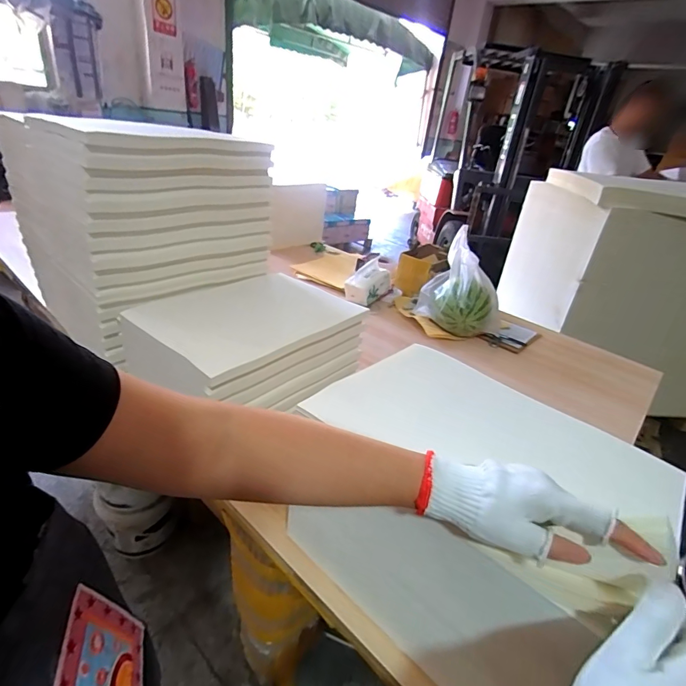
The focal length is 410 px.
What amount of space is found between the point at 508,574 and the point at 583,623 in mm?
59

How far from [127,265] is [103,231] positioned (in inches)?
2.83

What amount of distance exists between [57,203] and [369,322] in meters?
0.847

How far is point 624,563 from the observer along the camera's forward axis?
0.311m

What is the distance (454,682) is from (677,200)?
79.21 inches

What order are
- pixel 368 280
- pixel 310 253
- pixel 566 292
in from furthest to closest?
pixel 566 292, pixel 310 253, pixel 368 280

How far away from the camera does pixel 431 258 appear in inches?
61.77

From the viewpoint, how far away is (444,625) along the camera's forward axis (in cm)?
42.8

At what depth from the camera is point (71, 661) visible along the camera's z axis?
0.218 metres

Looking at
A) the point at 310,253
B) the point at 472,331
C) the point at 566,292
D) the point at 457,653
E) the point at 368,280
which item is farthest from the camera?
the point at 566,292

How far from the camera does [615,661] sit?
0.261m

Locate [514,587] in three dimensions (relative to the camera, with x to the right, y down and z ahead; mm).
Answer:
(146, 208, 349)

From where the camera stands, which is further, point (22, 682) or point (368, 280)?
point (368, 280)

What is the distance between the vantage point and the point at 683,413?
220.6 centimetres

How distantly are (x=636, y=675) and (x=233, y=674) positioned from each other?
4.057ft

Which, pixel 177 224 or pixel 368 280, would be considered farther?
pixel 368 280

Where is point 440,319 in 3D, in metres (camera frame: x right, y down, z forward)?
(0.294, -0.071, 1.231)

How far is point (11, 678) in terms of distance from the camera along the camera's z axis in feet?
0.601

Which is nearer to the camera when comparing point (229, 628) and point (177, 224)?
point (177, 224)

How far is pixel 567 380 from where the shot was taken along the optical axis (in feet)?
3.737

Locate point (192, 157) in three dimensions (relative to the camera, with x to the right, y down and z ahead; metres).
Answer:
(-0.269, -0.332, 0.731)

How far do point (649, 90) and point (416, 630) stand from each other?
276.2 centimetres

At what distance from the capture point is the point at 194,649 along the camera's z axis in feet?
3.795
